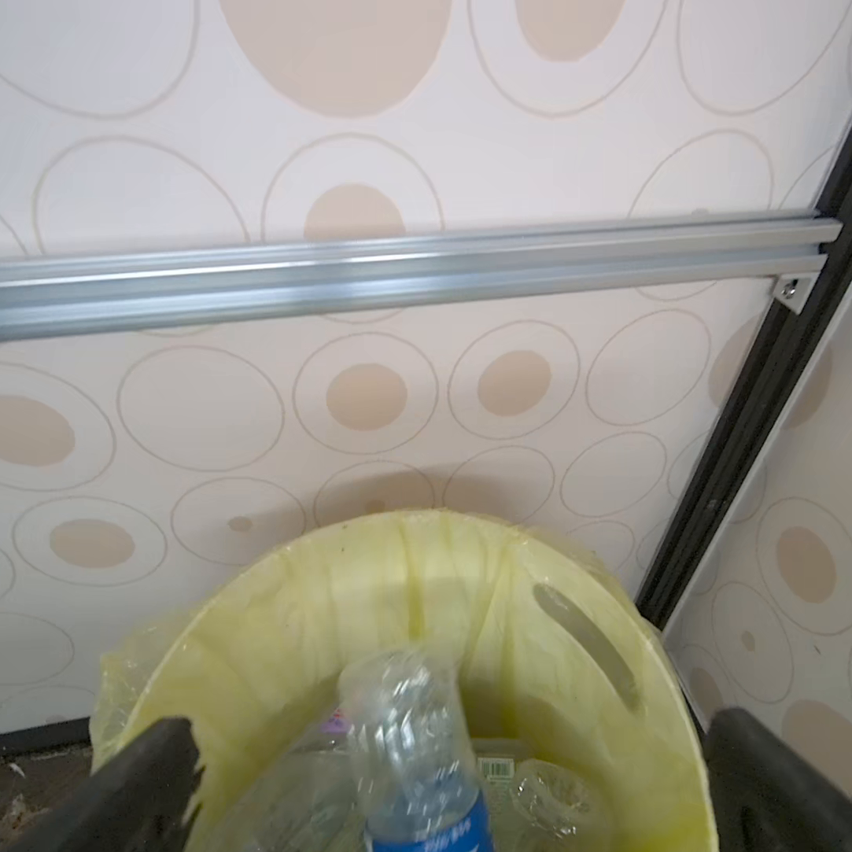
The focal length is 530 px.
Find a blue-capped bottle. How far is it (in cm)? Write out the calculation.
Pixel: (423, 809)
Edge pixels: (358, 797), (478, 776)
Apparent size = sqrt((478 - 358)^2 + (797 - 776)^2) = 122 px
Actual size: about 6.5 cm
Depth = focal length * actual size / apparent size = 530 * 6.5 / 122 = 28.2 cm
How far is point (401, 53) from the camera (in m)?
0.255
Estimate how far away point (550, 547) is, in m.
0.315
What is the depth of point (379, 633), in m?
0.383
